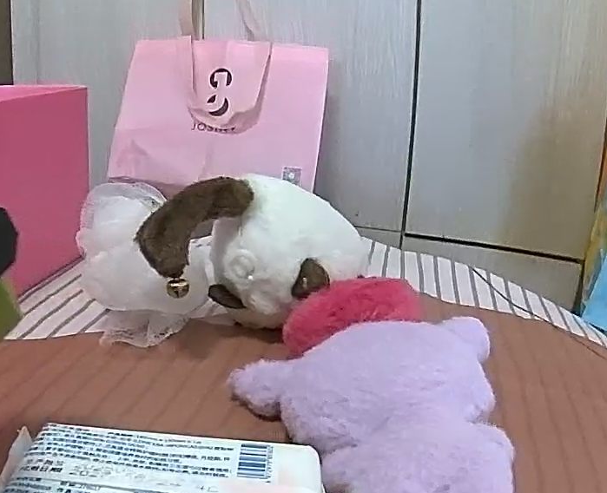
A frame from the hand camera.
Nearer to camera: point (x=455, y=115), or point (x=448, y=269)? Point (x=448, y=269)
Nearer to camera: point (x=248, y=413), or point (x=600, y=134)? Point (x=248, y=413)
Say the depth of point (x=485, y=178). About 42.4 inches
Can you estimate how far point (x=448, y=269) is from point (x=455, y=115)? About 26.5 inches
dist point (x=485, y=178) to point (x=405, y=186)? About 5.5 inches
